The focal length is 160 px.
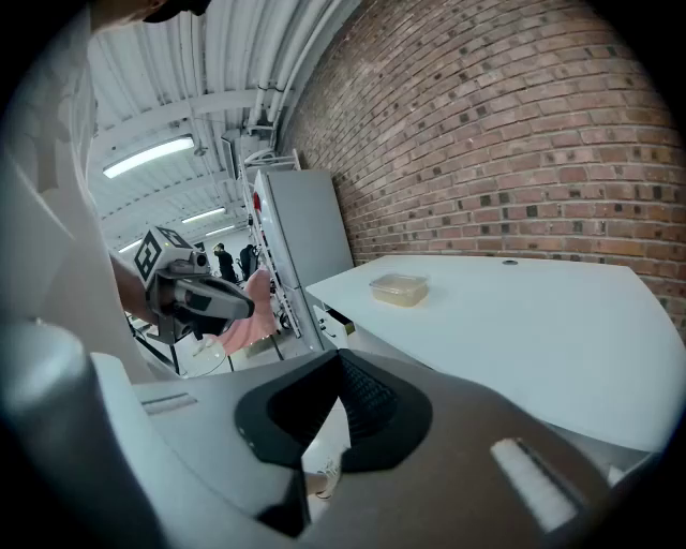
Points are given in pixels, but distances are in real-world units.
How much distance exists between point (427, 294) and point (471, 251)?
1.328ft

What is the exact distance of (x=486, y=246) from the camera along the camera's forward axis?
54.5 cm

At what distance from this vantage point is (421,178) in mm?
678

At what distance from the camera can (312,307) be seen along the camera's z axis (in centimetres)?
113.7

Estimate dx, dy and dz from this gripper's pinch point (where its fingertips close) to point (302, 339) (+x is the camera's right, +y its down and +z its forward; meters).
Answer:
(-0.412, 0.641, 1.461)

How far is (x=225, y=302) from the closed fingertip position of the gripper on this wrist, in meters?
0.14

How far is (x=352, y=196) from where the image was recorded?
3.797 ft

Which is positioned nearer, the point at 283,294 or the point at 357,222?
the point at 357,222

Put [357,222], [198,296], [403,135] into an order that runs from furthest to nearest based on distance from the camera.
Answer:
[357,222] > [403,135] > [198,296]

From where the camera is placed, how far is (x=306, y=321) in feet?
3.83

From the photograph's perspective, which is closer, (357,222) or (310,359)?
(310,359)

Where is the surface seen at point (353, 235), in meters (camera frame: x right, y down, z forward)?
(0.079, -0.303, 1.320)

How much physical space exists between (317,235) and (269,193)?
44.0 cm

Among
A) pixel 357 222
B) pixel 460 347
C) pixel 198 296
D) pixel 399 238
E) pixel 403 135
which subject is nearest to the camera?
pixel 198 296

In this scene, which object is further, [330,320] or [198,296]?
[330,320]

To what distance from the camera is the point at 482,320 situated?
10.27 inches

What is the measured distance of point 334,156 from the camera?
113.7cm

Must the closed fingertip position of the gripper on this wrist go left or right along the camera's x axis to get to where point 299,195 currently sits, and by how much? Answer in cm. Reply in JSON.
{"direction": "left", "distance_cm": 30.5}

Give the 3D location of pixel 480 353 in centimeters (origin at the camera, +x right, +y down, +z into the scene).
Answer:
(22.0, 13.1, 19.7)

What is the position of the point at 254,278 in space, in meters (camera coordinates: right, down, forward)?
(-0.717, 0.051, 1.208)

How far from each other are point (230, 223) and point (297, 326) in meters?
4.59

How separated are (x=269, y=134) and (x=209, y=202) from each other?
339.5 cm

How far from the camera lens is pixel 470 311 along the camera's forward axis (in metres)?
0.30

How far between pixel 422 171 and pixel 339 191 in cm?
75.9

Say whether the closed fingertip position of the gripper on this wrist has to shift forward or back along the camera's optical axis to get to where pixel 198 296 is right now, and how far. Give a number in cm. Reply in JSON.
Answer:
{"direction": "forward", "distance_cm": 4.4}

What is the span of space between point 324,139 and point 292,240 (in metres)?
0.94

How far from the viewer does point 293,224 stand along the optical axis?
1054 mm
